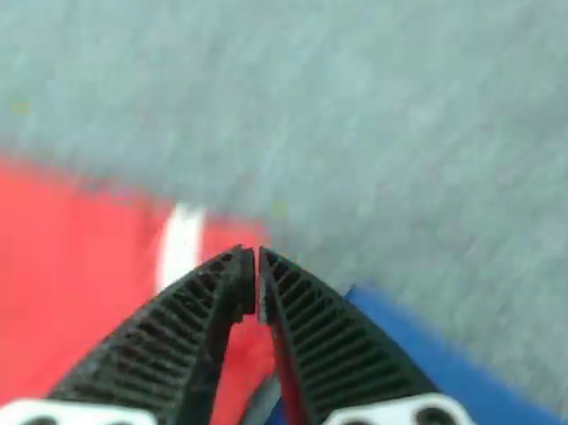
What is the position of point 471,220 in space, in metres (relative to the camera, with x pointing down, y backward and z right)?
(0.003, -0.195, 0.074)

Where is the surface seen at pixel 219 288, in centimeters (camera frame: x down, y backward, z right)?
(1.8, -11.5, -1.5)

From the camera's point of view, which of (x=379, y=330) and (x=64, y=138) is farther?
(x=64, y=138)

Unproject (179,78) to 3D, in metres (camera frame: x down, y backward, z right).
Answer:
(-0.048, -0.172, -0.037)

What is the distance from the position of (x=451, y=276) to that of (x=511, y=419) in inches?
2.08

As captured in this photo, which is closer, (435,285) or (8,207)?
(8,207)

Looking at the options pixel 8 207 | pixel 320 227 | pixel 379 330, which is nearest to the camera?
pixel 379 330

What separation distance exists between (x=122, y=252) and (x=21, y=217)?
0.111ft

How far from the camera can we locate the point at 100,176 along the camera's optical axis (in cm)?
16.8

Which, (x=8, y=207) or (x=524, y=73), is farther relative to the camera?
(x=524, y=73)

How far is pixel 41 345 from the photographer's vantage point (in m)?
0.162

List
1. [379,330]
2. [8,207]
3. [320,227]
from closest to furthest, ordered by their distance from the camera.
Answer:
[379,330] → [8,207] → [320,227]

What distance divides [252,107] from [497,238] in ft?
0.362

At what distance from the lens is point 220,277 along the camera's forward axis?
0.120m

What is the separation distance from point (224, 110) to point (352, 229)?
6.5 centimetres

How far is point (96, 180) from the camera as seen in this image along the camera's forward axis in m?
0.168

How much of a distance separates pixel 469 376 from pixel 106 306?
12.8cm

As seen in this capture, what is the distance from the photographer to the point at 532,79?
0.198 meters

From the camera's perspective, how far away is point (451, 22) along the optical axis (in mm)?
191

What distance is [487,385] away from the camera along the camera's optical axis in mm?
179

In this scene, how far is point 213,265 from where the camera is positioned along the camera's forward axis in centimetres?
12.5

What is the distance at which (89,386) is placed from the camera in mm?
84

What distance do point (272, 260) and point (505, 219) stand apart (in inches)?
4.50
